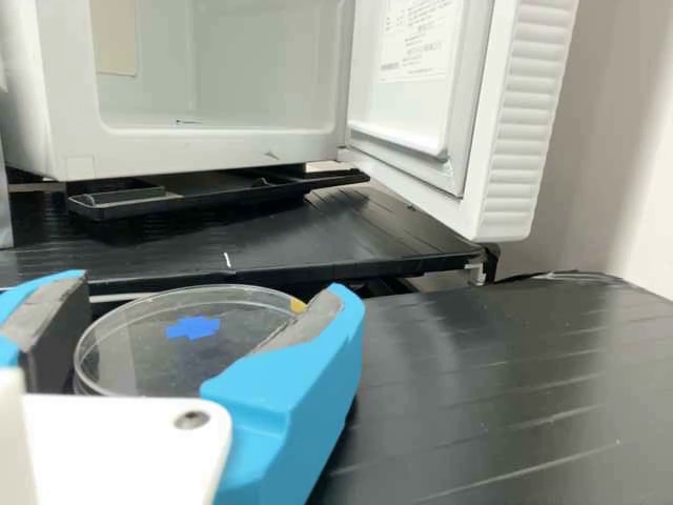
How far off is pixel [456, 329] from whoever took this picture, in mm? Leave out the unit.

219

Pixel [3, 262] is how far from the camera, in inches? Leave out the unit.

11.5

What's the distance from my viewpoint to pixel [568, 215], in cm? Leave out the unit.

34.9

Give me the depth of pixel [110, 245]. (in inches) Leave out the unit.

12.8

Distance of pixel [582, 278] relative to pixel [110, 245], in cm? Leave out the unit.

31.6

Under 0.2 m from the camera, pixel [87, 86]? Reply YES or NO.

NO

